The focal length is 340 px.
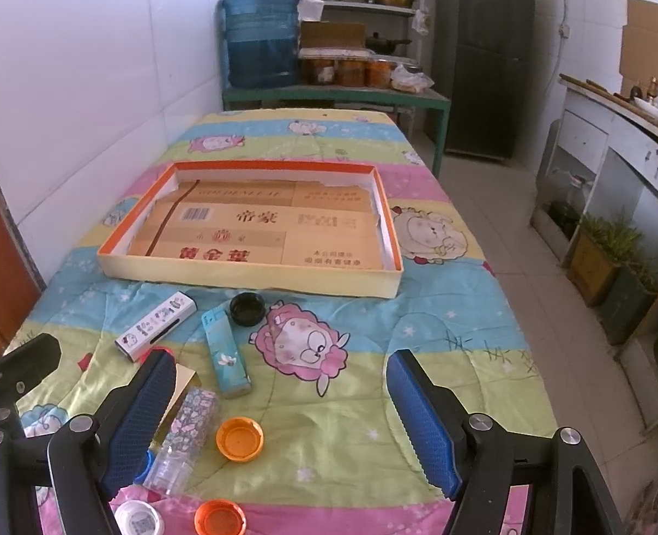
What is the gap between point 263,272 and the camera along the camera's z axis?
0.29 metres

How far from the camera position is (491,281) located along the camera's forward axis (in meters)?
0.34

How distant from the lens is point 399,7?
1614 mm

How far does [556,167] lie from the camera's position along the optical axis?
1.25 metres

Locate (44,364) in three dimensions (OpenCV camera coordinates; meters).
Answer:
(-0.125, 0.045, 0.106)

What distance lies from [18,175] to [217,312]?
27.2cm

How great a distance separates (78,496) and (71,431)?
0.074 ft

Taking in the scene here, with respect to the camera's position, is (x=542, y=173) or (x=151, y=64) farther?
(x=542, y=173)

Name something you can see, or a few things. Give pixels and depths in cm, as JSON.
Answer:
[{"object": "orange cap", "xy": [239, 439], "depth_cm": 19.3}, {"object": "shallow tray", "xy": [245, 274], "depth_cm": 29.1}]

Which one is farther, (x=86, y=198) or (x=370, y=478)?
(x=86, y=198)

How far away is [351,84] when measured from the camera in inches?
42.75

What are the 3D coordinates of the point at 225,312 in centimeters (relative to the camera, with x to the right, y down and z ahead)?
(-8.7, 3.9, 27.3)

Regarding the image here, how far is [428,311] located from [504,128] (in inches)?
88.02

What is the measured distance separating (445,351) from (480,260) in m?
0.15

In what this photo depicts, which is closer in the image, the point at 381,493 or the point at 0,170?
the point at 381,493

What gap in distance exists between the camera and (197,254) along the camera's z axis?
33.6 cm

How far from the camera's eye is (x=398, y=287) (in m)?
0.30

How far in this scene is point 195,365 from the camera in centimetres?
23.9
